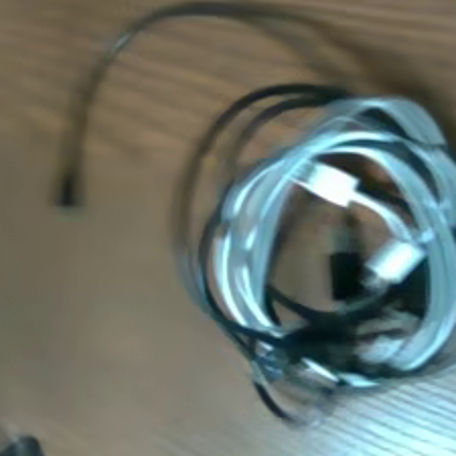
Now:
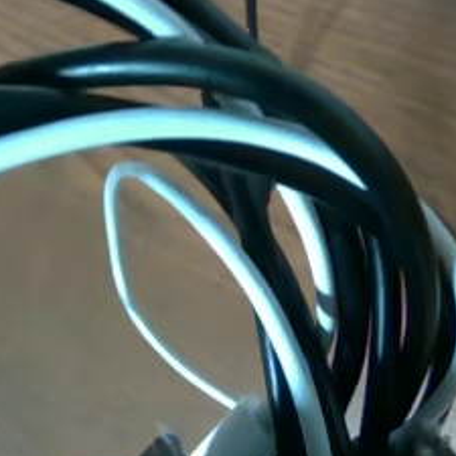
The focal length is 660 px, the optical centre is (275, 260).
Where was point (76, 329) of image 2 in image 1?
[17, 238]
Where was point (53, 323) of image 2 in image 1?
[1, 239]
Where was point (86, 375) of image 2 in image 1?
[30, 270]
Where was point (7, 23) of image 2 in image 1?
out of view
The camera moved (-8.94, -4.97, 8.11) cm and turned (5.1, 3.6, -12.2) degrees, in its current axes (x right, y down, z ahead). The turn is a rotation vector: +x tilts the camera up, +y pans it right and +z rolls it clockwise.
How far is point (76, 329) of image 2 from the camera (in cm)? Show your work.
Match in image 1: (17, 238)
Lens distortion: small
Without the rotation = (17, 238) rotated by (-5.1, -3.6, 12.2) degrees = (-26, 237)
Shift in x = -26 - 76 = -102 px
Pixels from centre = -26 - 275 = -301 px
Depth = (focal length * move right - pixels from centre * move ahead) / shift = (660 * (-8.94) - (-301) * 8.11) / (-102) = (-5900.4 - (-2441.11)) / (-102) = -3459.29 / (-102) = 33.9 cm
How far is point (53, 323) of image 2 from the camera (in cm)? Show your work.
Match in image 1: (1, 239)
Lens distortion: small
Without the rotation = (1, 239) rotated by (-5.1, -3.6, 12.2) degrees = (-43, 234)
Shift in x = -43 - 53 = -96 px
Pixels from centre = -43 - 275 = -318 px
Depth = (focal length * move right - pixels from centre * move ahead) / shift = (660 * (-8.94) - (-318) * 8.11) / (-96) = (-5900.4 - (-2578.98)) / (-96) = -3321.42 / (-96) = 34.6 cm
